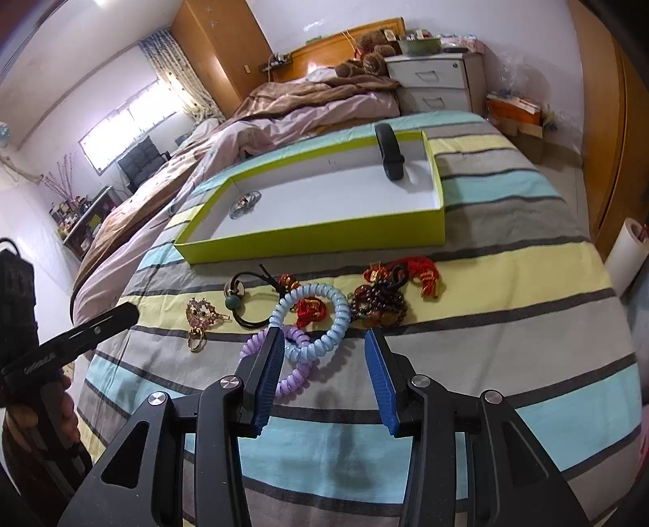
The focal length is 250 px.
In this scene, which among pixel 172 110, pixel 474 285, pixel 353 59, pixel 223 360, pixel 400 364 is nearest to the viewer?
pixel 400 364

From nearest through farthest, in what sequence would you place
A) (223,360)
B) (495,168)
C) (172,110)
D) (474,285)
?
(474,285)
(223,360)
(495,168)
(172,110)

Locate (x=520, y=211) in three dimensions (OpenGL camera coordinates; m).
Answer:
(0.163, 0.050, -0.153)

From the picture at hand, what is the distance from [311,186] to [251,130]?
63.7cm

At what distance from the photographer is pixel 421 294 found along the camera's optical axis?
147 millimetres

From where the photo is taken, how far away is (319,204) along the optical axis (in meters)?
0.252

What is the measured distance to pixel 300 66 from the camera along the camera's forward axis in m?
1.599

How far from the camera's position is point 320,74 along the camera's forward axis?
1.364 meters

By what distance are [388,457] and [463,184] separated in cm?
22.4

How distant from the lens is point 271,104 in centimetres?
103.6

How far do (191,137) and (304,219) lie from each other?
8.855 ft

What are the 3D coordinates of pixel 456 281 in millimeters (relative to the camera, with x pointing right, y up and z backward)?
(86, -6, -145)

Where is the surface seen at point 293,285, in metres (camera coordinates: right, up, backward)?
(-0.021, -0.009, -0.178)

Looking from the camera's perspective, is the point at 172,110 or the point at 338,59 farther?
the point at 172,110

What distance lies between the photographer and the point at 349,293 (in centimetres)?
16.8

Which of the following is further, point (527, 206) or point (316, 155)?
point (316, 155)

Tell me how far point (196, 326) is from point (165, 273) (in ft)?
0.464

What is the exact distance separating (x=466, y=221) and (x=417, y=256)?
0.176 ft

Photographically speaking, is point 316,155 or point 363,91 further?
point 363,91

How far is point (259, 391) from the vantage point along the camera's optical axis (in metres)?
0.074

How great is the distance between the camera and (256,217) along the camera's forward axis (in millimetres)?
284

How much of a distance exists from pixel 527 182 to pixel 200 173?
0.782 metres

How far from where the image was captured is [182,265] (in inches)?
11.22
